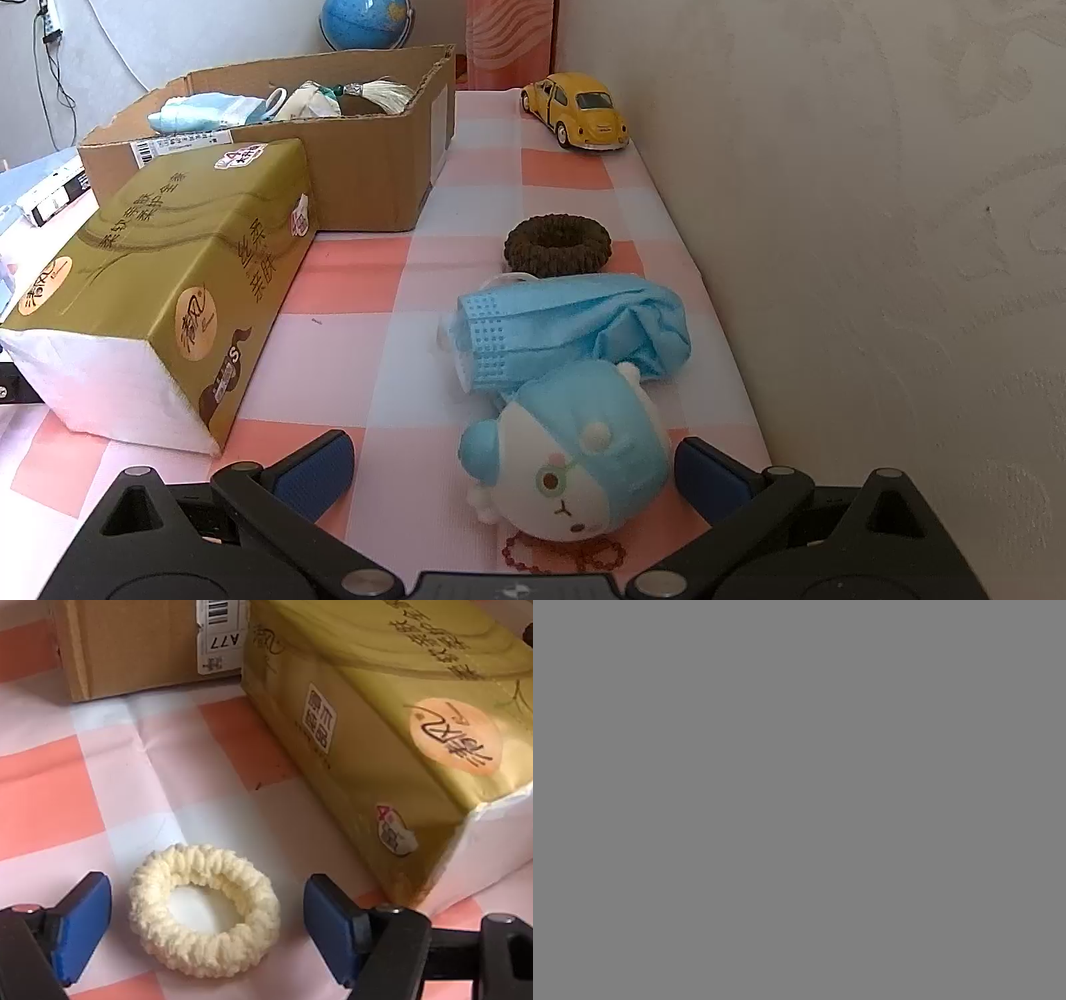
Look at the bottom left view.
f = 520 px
Q1. How wide is the cream scrunchie at (205, 915), for grasping purposes?
A1. 4.3 cm

Q2. How do the cream scrunchie at (205, 915) and the open cardboard box at (145, 601) compare, which is closer to the camera?
A2. The cream scrunchie

Q3. Give the depth of the gold tissue pack at (416, 718) relative to the camera.
A3. 13.8 cm

